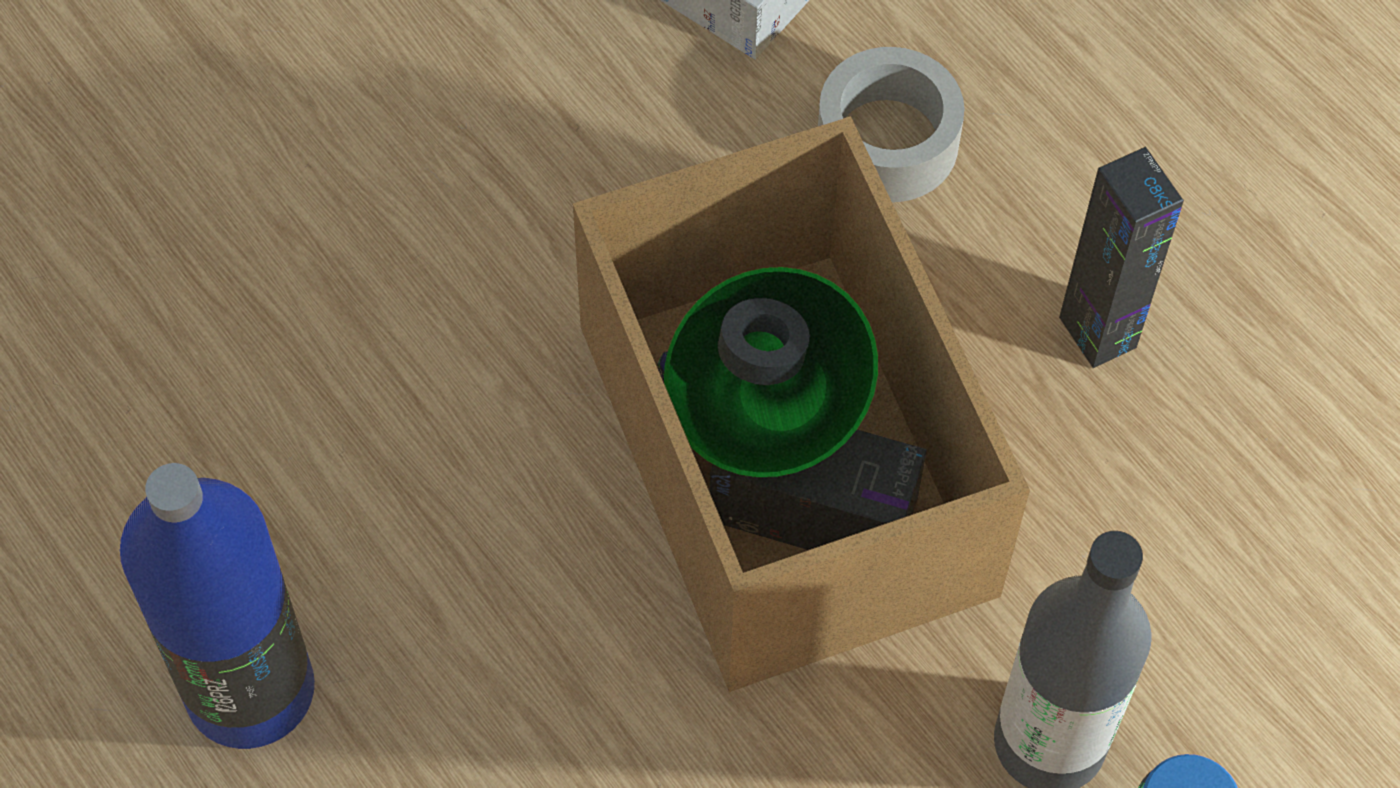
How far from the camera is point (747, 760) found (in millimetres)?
1769

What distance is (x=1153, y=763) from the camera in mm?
1770

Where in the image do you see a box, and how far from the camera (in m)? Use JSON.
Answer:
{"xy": [1120, 256], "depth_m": 1.777}

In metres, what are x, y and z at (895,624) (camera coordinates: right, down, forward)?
(0.132, 0.156, 1.796)

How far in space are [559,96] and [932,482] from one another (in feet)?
1.385

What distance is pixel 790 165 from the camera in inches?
71.35

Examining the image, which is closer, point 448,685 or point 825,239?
point 448,685

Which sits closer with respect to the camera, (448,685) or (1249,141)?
(448,685)

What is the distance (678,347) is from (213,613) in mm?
379

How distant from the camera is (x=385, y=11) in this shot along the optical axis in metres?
2.050

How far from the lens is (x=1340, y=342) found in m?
1.921

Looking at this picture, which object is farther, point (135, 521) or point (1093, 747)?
point (1093, 747)

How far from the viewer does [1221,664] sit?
1804mm

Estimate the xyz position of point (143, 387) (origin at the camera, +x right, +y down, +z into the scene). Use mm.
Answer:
(-397, -5, 1896)

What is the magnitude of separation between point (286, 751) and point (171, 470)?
31.7cm

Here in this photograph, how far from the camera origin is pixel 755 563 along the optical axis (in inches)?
72.14

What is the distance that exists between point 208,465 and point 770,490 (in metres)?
0.404

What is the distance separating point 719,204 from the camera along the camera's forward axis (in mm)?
1822
